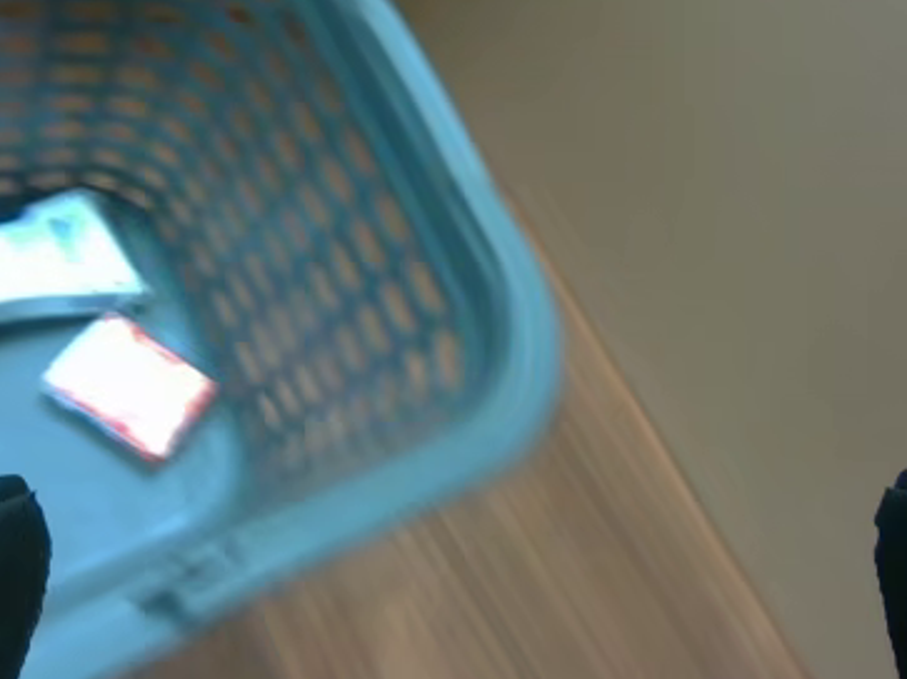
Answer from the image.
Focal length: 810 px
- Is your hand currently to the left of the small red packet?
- No.
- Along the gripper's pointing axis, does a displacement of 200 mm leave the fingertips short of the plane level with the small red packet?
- Yes.
